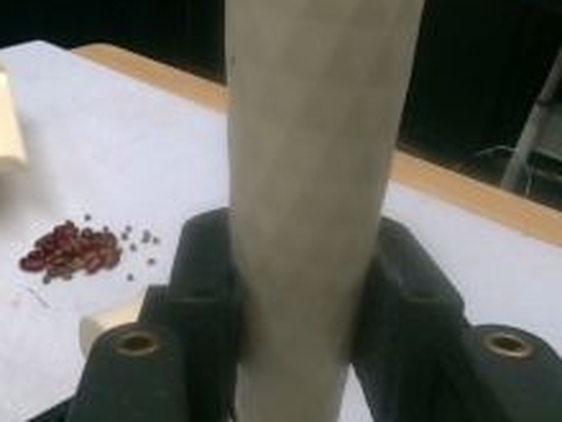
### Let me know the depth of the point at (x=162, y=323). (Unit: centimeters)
About 7.6 cm.

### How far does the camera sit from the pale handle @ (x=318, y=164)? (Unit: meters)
About 0.071 m.

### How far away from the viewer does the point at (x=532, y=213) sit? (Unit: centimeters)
About 50.7 cm.

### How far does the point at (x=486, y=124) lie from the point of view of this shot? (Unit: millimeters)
About 1719 mm.

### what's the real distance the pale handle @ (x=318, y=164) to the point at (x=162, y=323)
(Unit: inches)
About 1.2 in.

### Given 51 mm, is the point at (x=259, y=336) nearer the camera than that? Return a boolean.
False

